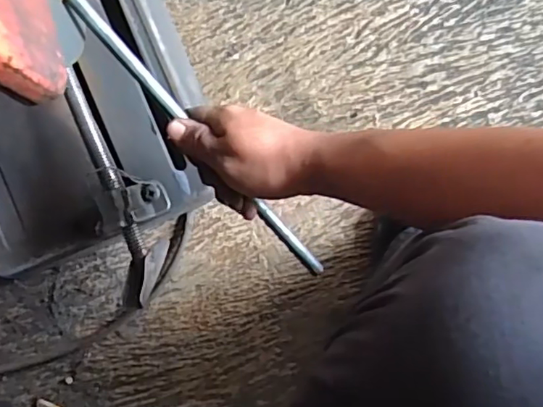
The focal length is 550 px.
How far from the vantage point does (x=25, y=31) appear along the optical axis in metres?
0.246

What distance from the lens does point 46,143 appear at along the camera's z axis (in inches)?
20.69

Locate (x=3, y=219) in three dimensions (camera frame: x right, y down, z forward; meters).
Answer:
(-0.267, 0.015, 0.541)

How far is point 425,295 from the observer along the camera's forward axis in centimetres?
18.7

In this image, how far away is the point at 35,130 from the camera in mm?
524

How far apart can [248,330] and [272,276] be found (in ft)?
0.213

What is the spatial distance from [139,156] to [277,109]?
0.156 m

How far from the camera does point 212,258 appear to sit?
60.3 cm

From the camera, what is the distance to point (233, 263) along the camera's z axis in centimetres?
60.2

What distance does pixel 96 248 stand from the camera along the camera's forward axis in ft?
1.990

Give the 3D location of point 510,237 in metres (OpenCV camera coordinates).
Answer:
(0.085, 0.012, 0.202)

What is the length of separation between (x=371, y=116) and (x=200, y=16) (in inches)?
8.39

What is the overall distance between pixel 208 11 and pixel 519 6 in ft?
1.066

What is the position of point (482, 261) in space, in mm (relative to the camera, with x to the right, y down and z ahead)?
(71, 19, 190)

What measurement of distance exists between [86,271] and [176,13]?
0.299m

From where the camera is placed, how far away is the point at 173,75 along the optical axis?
52.5cm

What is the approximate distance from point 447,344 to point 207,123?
281 mm

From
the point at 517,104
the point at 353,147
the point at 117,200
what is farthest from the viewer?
the point at 517,104

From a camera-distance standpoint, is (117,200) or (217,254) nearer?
(117,200)

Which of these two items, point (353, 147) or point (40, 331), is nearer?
point (353, 147)

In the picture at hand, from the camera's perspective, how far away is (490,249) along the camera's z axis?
0.642ft

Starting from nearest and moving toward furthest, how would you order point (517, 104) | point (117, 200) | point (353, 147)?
1. point (353, 147)
2. point (117, 200)
3. point (517, 104)
